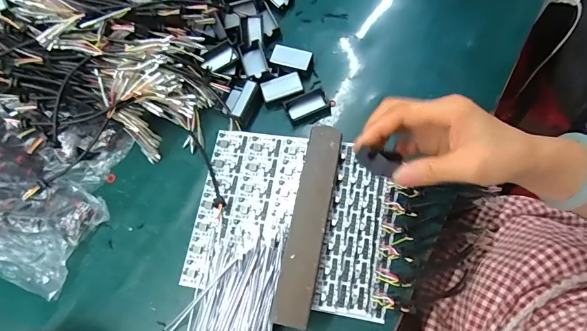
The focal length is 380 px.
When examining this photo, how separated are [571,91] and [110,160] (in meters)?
0.715

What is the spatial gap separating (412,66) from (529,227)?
0.816 feet

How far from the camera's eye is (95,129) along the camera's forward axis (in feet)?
1.534

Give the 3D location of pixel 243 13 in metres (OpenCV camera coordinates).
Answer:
(-0.064, -0.192, 0.489)

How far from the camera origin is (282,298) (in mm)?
345

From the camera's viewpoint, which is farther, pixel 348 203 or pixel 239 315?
pixel 348 203

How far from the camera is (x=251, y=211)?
16.01 inches

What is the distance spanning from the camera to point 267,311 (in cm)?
36.2

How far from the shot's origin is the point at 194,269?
0.394 m

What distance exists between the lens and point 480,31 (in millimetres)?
483

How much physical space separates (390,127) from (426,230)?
0.509 ft

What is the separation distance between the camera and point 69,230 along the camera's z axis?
1.417 ft

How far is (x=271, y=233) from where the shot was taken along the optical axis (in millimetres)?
394

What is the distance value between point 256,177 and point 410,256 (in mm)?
183

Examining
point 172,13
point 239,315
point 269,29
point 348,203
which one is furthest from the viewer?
point 269,29

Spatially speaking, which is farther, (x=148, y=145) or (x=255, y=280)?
(x=148, y=145)

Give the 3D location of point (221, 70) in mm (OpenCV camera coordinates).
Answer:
(-91, -119, 486)

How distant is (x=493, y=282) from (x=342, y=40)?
34.6 cm

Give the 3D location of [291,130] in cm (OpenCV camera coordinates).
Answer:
(-0.2, -4.3, 46.9)

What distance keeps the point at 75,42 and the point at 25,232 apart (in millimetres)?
218

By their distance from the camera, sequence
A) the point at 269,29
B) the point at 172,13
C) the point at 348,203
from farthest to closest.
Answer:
the point at 269,29
the point at 172,13
the point at 348,203

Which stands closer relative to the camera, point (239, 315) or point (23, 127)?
point (239, 315)

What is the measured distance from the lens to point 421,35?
48.1cm
